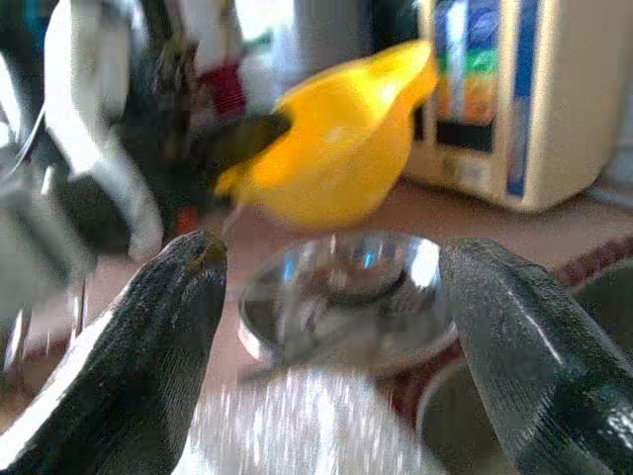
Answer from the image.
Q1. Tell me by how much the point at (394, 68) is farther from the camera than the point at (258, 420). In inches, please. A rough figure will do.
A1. About 2 inches.

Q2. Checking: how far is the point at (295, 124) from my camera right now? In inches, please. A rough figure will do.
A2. About 11 inches.

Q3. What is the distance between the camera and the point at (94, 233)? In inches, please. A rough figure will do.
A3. About 7 inches.

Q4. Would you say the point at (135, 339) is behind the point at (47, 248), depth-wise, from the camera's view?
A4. No.

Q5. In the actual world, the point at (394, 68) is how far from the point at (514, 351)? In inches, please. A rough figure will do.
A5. About 8 inches.

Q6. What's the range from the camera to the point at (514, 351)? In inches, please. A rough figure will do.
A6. About 3 inches.

